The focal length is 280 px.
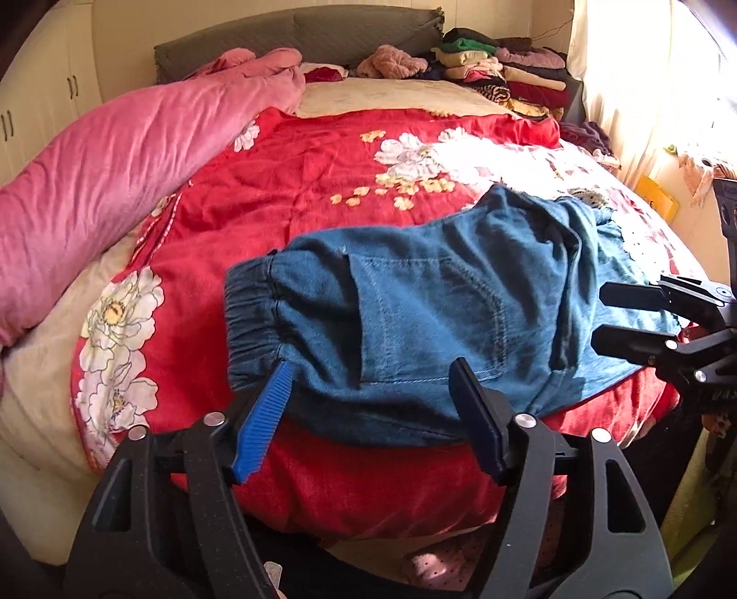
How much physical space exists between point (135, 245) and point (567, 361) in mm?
479

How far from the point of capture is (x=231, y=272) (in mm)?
172

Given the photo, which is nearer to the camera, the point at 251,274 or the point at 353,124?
the point at 251,274

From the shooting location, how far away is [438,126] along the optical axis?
1.544 feet

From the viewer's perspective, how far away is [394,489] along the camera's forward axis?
0.494 feet

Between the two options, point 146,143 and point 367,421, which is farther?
point 146,143

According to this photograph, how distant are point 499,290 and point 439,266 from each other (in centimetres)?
5.1

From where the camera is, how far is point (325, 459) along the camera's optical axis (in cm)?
15.2

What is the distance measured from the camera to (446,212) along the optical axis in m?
0.296

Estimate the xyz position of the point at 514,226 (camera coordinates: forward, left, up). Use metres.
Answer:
(0.252, -0.147, 0.068)

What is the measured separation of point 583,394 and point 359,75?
6.381ft

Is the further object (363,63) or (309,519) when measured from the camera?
(363,63)

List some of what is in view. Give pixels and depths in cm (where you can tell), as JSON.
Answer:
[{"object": "red floral quilt", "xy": [285, 184], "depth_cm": 33.6}, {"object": "bed", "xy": [328, 199], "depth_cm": 31.5}, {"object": "pants", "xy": [437, 313], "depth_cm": 20.3}, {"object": "pink duvet", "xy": [105, 151]}]

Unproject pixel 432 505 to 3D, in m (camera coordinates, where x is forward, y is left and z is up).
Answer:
(0.153, -0.045, -0.146)

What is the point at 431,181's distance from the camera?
33.5 cm

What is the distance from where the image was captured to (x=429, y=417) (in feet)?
0.456

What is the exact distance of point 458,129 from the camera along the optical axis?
47.5 cm

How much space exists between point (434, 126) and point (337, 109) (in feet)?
1.378
